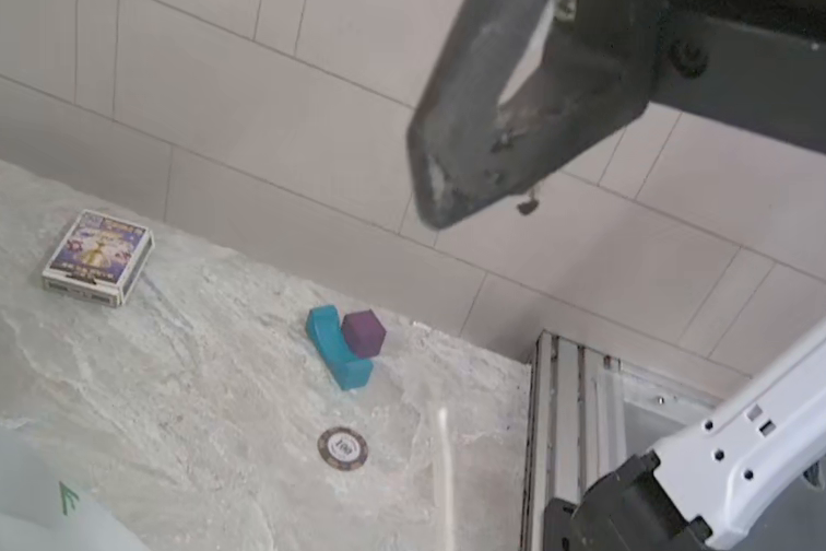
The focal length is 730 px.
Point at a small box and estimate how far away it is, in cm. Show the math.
Position in the image: (98, 257)
Edges: (61, 241), (136, 276)
Span in the image = sqrt((136 - 61)^2 + (276 - 241)^2) = 83 px
Real span ≈ 7.1 cm
Distance = focal length * real span / span in the image = 730 * 7.1 / 83 = 62.4 cm
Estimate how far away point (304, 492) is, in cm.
53.7
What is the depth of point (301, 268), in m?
0.77
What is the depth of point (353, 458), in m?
0.57
